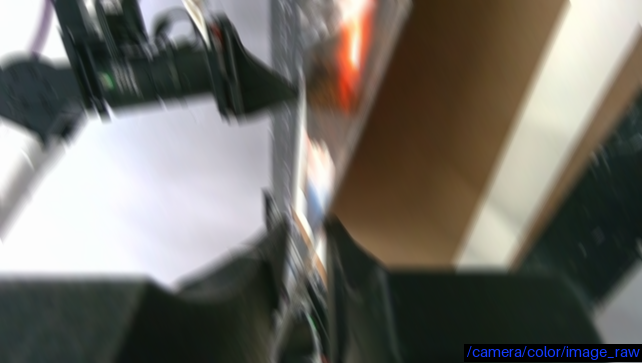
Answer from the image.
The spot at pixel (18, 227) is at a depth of 0.531 m.
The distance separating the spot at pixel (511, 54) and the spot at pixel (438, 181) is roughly 0.075 m.
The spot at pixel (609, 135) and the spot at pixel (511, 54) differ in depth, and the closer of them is the spot at pixel (609, 135).
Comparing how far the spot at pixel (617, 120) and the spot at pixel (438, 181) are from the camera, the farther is the spot at pixel (438, 181).
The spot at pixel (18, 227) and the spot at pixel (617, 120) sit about 0.735 m from each other.
